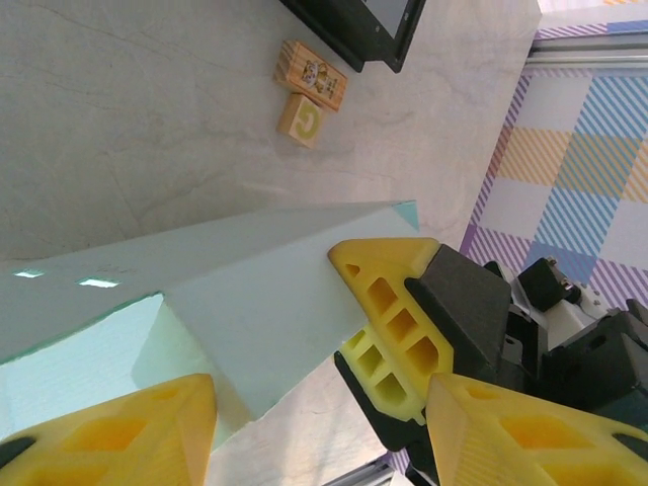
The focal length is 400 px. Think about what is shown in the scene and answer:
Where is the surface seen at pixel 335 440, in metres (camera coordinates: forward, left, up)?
(0.498, -0.022, -0.248)

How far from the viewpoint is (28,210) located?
19.9 centimetres

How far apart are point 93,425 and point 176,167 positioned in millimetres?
202

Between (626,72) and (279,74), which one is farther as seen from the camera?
(626,72)

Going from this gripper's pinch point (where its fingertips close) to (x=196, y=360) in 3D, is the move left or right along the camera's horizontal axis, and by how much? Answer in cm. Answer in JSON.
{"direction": "left", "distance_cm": 3.0}

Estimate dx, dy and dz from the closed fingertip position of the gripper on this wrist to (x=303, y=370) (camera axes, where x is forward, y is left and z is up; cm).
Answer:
(1.5, 0.5, 0.1)

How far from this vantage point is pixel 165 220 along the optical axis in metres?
0.253

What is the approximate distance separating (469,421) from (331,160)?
29.7 centimetres

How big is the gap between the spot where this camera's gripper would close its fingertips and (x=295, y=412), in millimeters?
355

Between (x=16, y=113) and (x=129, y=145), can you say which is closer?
(x=16, y=113)

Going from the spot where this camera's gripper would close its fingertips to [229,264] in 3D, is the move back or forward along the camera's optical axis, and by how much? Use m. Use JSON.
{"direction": "forward", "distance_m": 0.024}

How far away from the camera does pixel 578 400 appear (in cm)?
9.9

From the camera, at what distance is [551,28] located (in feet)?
1.949

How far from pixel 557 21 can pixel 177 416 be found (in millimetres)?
724

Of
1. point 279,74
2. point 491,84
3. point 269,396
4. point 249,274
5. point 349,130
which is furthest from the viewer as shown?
point 491,84

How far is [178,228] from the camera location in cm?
26.2

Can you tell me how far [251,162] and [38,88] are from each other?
0.132 meters

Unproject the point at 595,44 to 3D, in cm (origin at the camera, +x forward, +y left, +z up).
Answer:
(58.1, -40.9, 29.6)

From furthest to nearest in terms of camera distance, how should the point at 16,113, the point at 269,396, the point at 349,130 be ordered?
the point at 349,130 → the point at 16,113 → the point at 269,396

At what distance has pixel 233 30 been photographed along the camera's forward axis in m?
0.249

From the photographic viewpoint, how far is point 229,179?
0.913 feet

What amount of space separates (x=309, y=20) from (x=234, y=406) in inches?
10.69

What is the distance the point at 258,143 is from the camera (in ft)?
0.941

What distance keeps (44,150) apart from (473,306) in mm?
210

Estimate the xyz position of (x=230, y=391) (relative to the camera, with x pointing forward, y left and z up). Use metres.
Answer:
(0.093, 0.021, -0.034)

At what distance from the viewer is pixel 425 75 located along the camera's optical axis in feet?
1.347

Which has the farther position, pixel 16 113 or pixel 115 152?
pixel 115 152
